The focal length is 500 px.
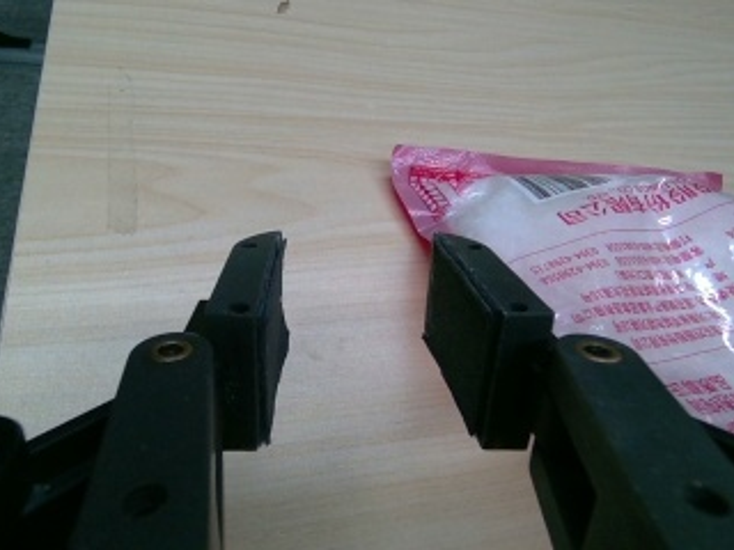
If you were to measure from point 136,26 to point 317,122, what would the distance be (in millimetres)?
99

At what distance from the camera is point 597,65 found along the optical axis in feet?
1.061

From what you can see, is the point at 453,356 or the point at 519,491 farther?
the point at 519,491

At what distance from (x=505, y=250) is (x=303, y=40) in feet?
0.533

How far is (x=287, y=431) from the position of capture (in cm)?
14.1

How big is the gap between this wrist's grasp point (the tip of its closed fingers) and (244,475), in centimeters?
6.5

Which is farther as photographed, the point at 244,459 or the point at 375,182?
the point at 375,182

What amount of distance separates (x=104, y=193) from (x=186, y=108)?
56 millimetres

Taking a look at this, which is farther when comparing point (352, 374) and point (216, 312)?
point (352, 374)

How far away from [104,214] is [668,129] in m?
0.303

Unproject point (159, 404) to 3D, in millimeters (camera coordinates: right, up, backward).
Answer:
(-26, -16, -60)

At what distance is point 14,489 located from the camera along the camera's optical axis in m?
0.054

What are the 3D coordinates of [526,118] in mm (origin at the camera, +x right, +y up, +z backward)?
(82, 82, -267)

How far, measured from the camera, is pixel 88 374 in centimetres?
13.4

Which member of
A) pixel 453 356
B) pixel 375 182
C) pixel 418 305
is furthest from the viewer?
pixel 375 182

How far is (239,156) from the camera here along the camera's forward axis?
196mm

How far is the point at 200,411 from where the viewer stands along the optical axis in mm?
59

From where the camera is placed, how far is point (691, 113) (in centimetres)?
31.9

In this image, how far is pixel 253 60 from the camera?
0.233 meters

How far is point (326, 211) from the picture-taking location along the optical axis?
19.3 centimetres

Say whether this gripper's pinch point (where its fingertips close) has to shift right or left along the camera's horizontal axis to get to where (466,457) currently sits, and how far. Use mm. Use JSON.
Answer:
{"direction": "right", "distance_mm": 29}

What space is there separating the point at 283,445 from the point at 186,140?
125 millimetres

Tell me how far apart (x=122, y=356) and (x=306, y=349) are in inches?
2.15

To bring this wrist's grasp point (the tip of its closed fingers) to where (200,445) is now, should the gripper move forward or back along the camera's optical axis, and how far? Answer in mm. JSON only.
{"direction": "back", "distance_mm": 57}

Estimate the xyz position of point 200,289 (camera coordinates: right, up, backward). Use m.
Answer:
(-0.054, -0.005, -0.159)

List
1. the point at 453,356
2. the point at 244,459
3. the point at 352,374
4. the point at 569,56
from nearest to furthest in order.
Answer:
1. the point at 453,356
2. the point at 244,459
3. the point at 352,374
4. the point at 569,56

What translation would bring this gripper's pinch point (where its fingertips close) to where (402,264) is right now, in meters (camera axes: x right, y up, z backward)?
(0.012, 0.006, -0.076)
